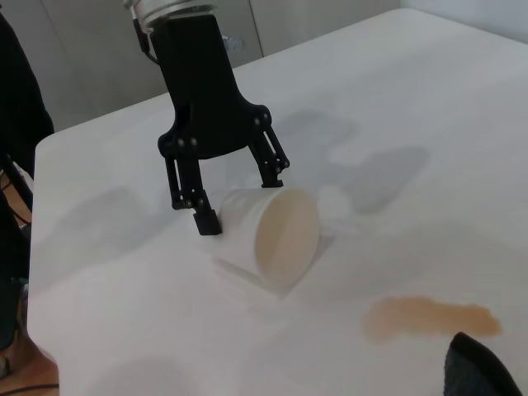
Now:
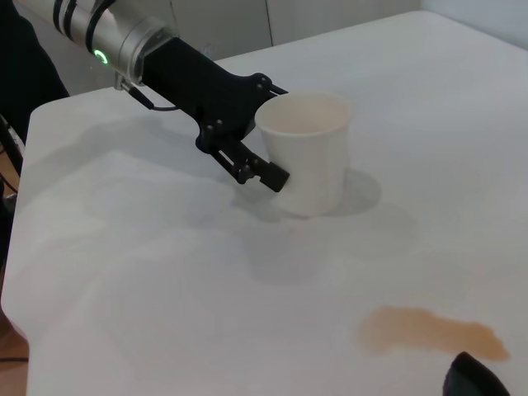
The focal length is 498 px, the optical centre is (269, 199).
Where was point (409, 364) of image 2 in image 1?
[412, 349]
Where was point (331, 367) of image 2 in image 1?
[339, 359]
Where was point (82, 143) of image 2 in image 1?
[87, 171]
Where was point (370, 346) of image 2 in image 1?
[375, 336]
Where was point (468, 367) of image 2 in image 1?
[465, 346]
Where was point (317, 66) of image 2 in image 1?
[305, 74]
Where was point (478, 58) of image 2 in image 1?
[460, 50]
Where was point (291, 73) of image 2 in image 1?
[281, 83]
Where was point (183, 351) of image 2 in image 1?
[200, 358]
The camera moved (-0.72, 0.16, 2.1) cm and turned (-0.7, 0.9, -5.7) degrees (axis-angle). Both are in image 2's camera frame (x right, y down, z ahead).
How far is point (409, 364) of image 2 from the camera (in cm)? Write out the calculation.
In image 1: (412, 349)
Lens distortion: small
Corrected for the turn = (412, 349) rotated by (0.7, -0.9, 5.7) degrees = (388, 355)
Disparity in x = 388 - 409 = -21 px
Pixels from centre = 388 - 269 = 119 px
Depth = (focal length * move right - pixels from centre * move ahead) / disparity = (498 * (-0.72) - 119 * 2.1) / (-21) = (-358.56 - 249.9) / (-21) = -608.46 / (-21) = 29.0 cm
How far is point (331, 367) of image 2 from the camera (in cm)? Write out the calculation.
In image 1: (339, 359)
Lens distortion: small
Corrected for the turn = (339, 359) rotated by (0.7, -0.9, 5.7) degrees = (315, 358)
Disparity in x = 315 - 331 = -16 px
Pixels from centre = 315 - 269 = 46 px
Depth = (focal length * move right - pixels from centre * move ahead) / disparity = (498 * (-0.72) - 46 * 2.1) / (-16) = (-358.56 - 96.6) / (-16) = -455.16 / (-16) = 28.4 cm
